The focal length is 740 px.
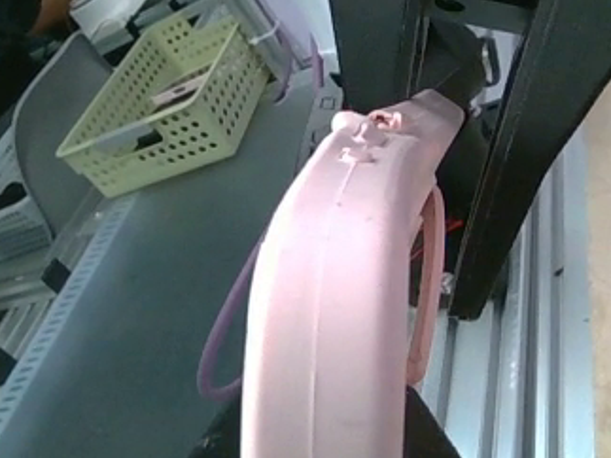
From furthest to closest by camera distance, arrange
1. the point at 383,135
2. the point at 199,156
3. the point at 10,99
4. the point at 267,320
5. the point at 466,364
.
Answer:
the point at 10,99, the point at 199,156, the point at 466,364, the point at 383,135, the point at 267,320

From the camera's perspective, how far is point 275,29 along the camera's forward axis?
827 mm

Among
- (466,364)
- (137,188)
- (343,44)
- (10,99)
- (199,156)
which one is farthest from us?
(10,99)

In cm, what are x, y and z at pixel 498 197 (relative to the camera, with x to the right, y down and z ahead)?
(3.6, -0.6, 13.9)

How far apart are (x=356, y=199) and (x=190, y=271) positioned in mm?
617

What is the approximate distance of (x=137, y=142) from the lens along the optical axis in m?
0.81

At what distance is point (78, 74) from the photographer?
107.6cm

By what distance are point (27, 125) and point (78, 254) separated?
0.867 feet

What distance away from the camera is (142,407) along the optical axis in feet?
1.90

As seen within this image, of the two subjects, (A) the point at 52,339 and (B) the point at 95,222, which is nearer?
(A) the point at 52,339

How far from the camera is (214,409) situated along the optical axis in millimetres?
533

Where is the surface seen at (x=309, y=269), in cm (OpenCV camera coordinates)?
(0.0, 0.4, 6.7)

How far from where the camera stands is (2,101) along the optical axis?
3838 mm

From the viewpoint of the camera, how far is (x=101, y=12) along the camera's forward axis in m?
1.38

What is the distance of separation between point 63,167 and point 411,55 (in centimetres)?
96.3

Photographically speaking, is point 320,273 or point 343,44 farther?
point 343,44

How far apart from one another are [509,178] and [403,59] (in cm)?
3.0

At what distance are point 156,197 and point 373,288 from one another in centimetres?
78.5

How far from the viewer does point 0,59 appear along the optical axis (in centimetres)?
380.3

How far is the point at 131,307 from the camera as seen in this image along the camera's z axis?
0.69 meters

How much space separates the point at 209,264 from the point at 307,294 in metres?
0.61

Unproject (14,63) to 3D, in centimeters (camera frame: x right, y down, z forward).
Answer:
(-152.0, -86.5, 383.7)

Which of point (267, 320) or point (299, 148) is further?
point (299, 148)
